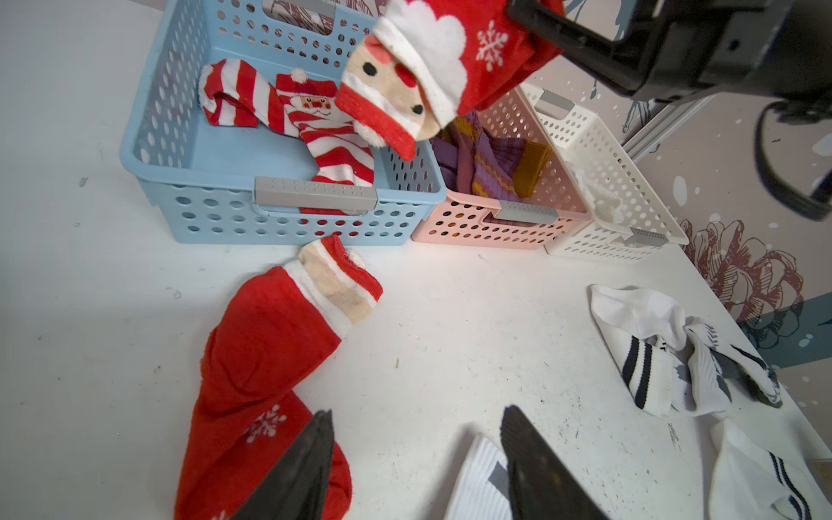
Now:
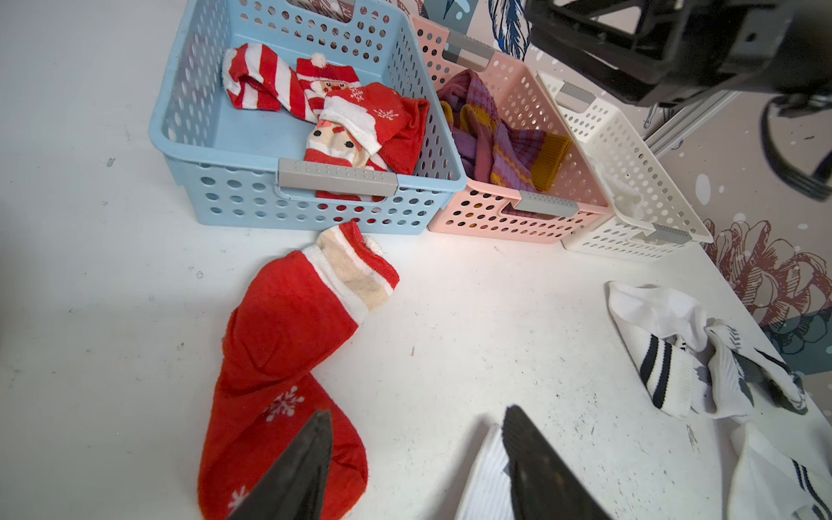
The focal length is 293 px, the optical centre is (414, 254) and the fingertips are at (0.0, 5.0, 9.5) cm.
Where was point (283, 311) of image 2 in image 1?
[263, 329]
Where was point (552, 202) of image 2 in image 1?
[532, 210]
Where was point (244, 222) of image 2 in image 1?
[223, 239]
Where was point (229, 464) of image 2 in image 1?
[208, 489]
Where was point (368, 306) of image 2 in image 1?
[352, 319]
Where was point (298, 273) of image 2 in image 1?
[279, 289]
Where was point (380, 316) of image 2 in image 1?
[364, 330]
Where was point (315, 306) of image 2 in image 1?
[297, 322]
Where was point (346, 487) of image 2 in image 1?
[329, 506]
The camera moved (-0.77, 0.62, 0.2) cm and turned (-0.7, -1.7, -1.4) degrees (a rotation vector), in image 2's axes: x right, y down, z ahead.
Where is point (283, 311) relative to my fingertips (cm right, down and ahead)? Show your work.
Same point in image 1: (263, 329)
Lens distortion: small
With the camera's turn undone = (263, 329) rotated by (0.7, 1.7, 1.4) degrees = (273, 321)
Parallax in x = 273 - 283 = -10 px
Pixels from centre = 273 - 414 = -141 px
Depth = (focal length * move right - pixels from centre * move ahead) / parallax = (293 * (-0.77) - (-141) * 0.2) / (-10) = (-225.61 - (-28.2)) / (-10) = -197.41 / (-10) = 19.7 cm
Right of the camera ≈ -8.9 cm
Down from the camera ≈ 3.6 cm
Offset = (right, down, depth) - fingertips = (-8.9, 3.6, 19.7) - (0.0, 5.0, 9.5) = (-8.9, -1.4, 10.2) cm
Would closing now pinch that exact spot? no
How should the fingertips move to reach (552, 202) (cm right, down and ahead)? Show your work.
Same point in image 1: (532, 210)
Lens distortion: small
With the camera's turn undone = (532, 210) rotated by (0.7, 1.7, 1.4) degrees = (544, 209)
Parallax in x = 544 - 552 = -8 px, too small to triangulate
Estimated depth ≈ 28.7 cm
Right of the camera ≈ 13.6 cm
Down from the camera ≈ -4.7 cm
Offset = (right, down, depth) - fingertips = (13.6, -4.7, 28.7) - (0.0, 5.0, 9.5) = (13.6, -9.7, 19.2) cm
Would closing now pinch that exact spot? no
